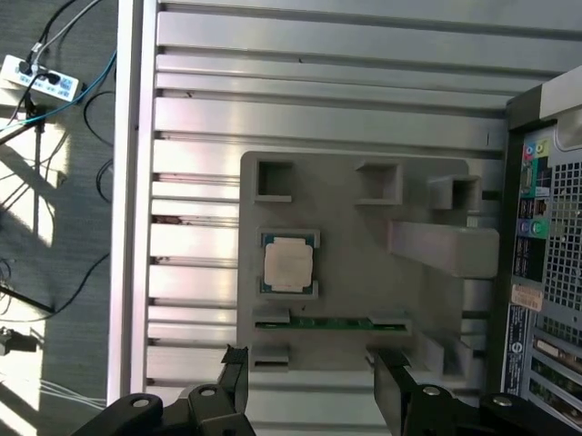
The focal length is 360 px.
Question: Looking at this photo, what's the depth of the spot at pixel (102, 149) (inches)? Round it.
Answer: 45 in

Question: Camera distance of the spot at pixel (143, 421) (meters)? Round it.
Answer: 0.10 m

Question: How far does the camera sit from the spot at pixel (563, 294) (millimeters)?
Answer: 277 mm

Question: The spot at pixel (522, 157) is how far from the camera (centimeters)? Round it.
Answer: 33 cm

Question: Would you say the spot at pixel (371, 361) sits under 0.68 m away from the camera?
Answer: yes

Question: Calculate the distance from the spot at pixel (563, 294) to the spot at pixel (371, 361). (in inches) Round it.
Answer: 7 in

